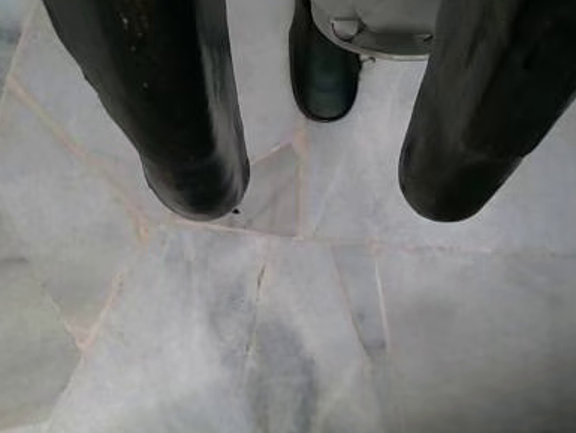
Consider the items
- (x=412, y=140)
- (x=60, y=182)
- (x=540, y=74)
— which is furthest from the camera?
(x=60, y=182)

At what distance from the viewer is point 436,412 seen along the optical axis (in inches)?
25.80

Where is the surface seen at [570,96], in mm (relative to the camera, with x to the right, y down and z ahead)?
(31, -13, 64)

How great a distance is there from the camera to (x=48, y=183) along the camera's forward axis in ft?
2.05

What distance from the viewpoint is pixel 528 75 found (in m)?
0.06

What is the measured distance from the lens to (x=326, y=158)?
2.063ft

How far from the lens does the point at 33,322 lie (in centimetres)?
63.6

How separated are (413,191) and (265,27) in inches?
21.62

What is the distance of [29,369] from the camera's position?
639mm

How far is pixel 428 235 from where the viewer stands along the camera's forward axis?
640 millimetres

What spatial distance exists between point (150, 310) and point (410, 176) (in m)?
0.57

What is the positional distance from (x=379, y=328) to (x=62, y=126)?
1.299ft

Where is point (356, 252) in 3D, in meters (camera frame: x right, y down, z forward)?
(0.075, 0.040, 0.638)

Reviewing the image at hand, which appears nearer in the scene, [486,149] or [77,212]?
[486,149]

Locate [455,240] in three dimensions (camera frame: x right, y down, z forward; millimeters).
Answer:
(184, 27, 641)

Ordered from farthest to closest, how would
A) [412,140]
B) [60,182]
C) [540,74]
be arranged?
[60,182] → [412,140] → [540,74]

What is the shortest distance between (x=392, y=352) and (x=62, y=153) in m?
0.41

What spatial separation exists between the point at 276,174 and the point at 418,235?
0.550 ft

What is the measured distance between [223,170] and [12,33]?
61.7 centimetres

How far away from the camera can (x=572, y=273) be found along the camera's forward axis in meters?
0.65

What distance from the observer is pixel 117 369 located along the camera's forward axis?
64.0 cm

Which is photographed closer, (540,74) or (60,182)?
(540,74)

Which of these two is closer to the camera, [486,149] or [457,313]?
[486,149]
